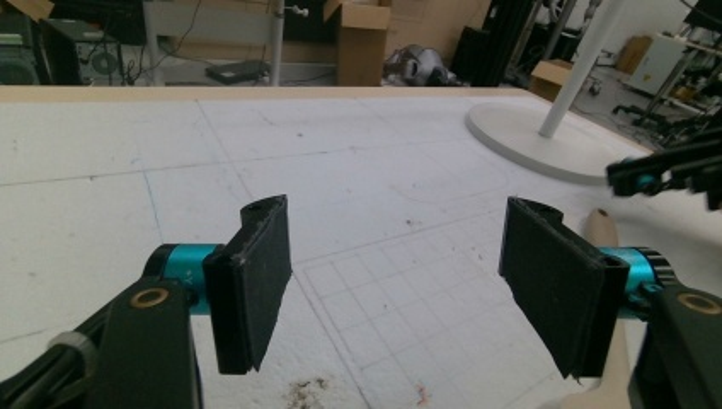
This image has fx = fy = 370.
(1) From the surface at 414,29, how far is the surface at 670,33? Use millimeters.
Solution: approx. 2704 millimeters
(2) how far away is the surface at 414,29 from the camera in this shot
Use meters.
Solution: approx. 3.097 meters
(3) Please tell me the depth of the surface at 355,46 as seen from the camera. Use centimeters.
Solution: approx. 228.6 centimeters
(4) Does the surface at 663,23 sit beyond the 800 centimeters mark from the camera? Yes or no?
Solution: no
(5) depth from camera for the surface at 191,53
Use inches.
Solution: approx. 93.8 inches
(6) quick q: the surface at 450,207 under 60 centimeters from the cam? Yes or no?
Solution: yes
